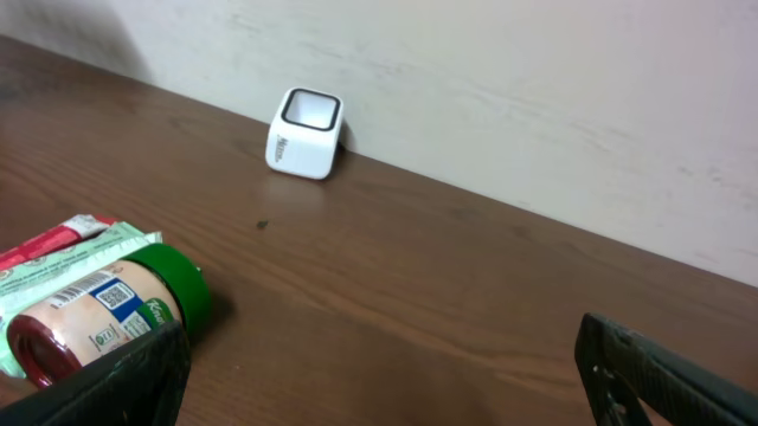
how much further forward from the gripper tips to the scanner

39.9 centimetres

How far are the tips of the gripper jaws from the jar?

17.8 centimetres

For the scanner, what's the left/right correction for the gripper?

8.8 centimetres to the left

